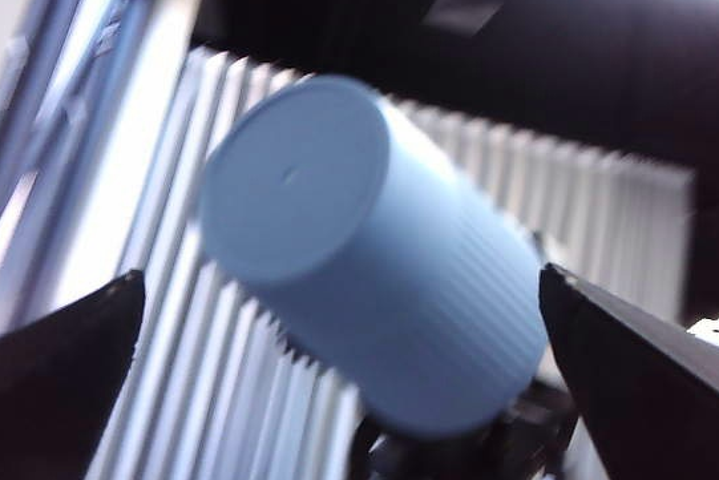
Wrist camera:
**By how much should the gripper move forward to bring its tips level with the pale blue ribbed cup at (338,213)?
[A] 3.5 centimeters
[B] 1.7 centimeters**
A

